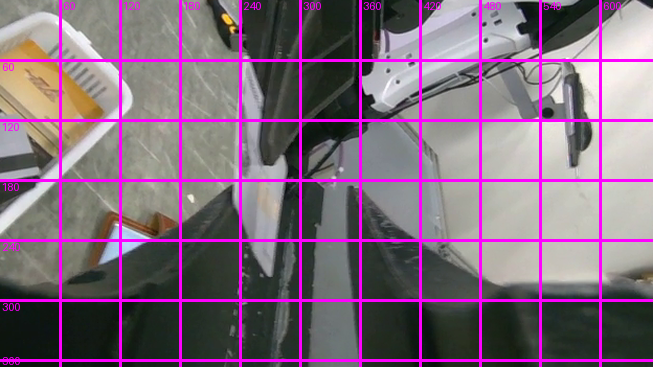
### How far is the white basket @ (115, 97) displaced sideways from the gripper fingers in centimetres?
Just about 17.7 centimeters left.

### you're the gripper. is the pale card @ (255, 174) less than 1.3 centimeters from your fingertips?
no

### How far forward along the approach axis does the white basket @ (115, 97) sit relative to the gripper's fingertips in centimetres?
About 20.7 centimeters along the axis.

